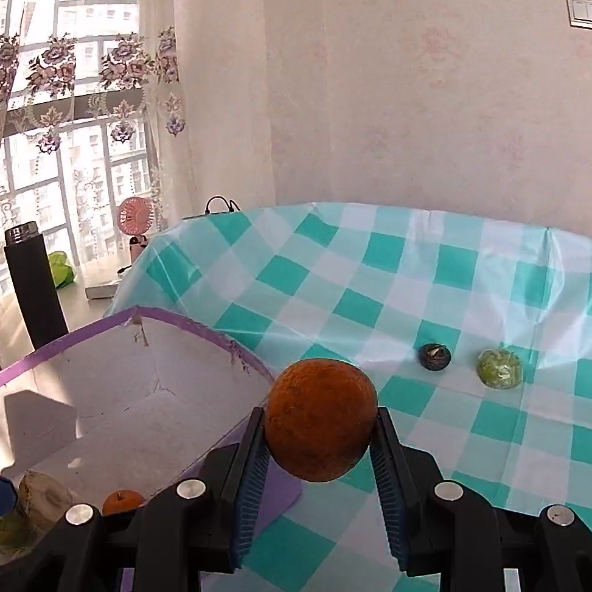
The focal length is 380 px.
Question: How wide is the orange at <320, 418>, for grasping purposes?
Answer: 3.3 centimeters.

